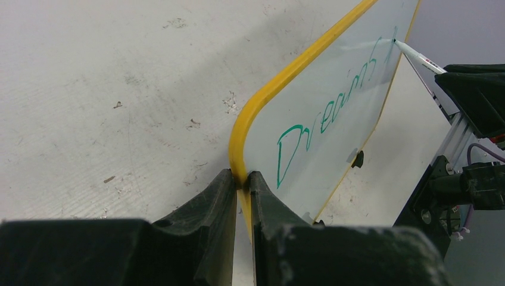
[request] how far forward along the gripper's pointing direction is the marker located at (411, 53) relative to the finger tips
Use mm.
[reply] 189
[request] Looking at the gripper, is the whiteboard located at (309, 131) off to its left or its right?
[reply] right
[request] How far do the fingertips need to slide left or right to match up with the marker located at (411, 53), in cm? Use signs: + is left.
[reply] -18.7
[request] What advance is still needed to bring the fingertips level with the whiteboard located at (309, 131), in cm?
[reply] 5.6
